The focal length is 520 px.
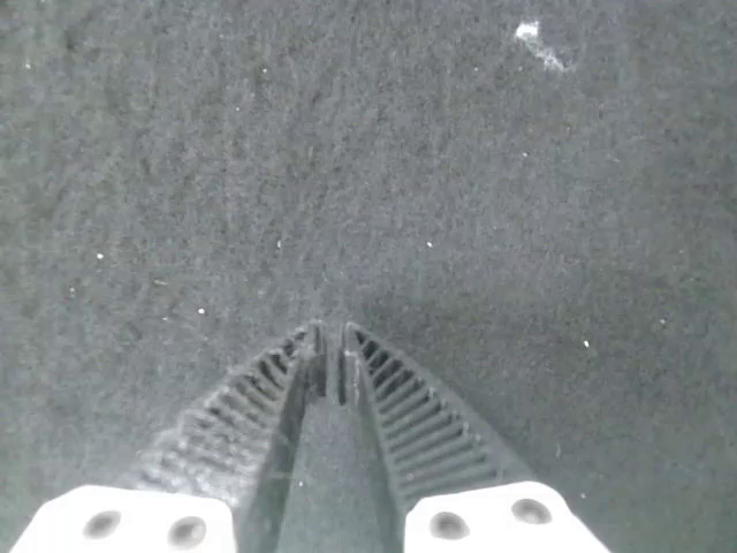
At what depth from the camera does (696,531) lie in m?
0.131

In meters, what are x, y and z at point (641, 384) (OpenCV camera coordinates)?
(0.069, 0.029, 0.130)

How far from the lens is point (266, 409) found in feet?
0.323

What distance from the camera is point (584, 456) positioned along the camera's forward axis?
0.131 m

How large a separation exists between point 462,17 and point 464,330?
7.8 centimetres

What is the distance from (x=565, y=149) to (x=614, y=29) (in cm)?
3.2

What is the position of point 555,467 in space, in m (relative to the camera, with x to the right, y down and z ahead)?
(0.048, 0.050, 0.131)

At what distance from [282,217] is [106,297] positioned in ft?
0.166

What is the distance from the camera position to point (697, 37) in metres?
0.128

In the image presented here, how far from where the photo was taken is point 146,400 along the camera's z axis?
13.5 centimetres

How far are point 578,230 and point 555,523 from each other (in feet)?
0.254

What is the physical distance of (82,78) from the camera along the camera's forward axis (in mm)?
138

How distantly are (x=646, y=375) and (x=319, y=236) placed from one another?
0.088 m

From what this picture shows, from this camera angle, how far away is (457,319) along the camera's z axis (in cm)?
13.1

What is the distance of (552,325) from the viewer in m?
0.130

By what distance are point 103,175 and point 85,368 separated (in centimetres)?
5.0

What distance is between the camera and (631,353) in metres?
0.130

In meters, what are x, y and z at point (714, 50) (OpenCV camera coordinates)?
(0.087, -0.054, 0.128)
